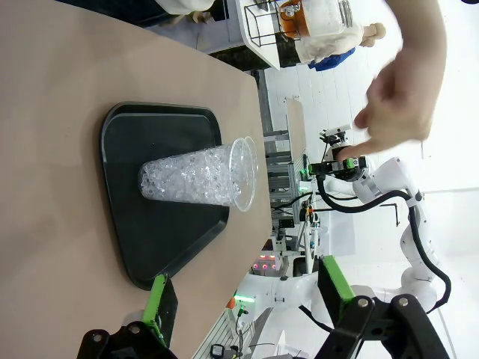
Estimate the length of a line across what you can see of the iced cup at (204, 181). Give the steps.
Actual size ≈ 16.5 cm
Endpoints: (142, 194), (256, 171)
Apparent size = √((256 - 142)² + (194 - 171)²) = 116 px
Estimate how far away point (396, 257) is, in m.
4.16
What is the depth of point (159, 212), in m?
0.40
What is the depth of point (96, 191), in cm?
28.9
